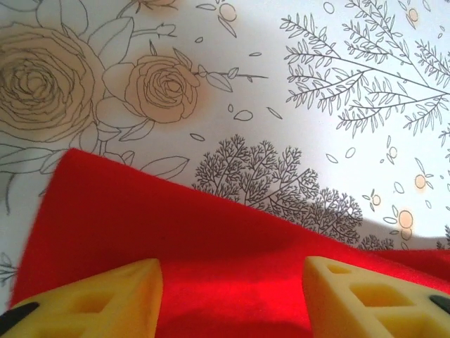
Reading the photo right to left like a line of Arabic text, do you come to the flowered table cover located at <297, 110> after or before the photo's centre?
Before
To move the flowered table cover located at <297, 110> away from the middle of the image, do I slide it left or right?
Right
